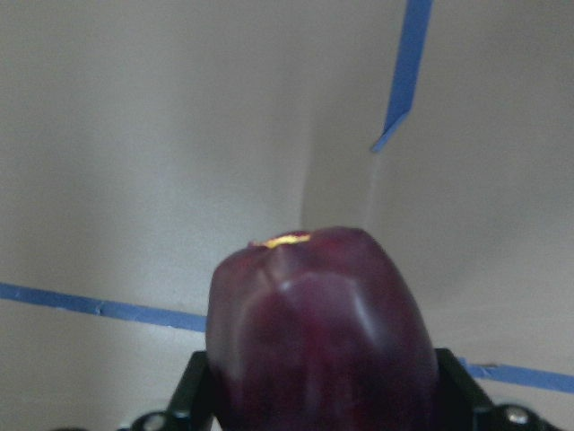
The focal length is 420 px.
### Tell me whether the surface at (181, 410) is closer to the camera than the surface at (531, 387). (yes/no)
Yes.

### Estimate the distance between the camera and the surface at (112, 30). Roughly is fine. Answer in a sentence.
The camera sees the surface at (112, 30) at a depth of 18 cm.

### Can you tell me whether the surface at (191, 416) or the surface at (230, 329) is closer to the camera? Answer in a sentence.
Of the surface at (191, 416) and the surface at (230, 329), the camera is closer to the surface at (191, 416).

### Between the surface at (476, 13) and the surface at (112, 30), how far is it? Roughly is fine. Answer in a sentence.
The actual distance between the surface at (112, 30) and the surface at (476, 13) is close to 15 cm.

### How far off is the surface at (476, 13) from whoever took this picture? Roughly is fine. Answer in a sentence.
The estimated depth of the surface at (476, 13) from the camera is 16 cm.

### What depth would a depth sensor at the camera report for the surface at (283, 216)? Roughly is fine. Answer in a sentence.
Measured from the camera, the surface at (283, 216) is 20 cm away.

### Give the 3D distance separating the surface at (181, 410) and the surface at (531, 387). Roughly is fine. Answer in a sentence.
The vector from the surface at (181, 410) to the surface at (531, 387) has a length of 18 cm.

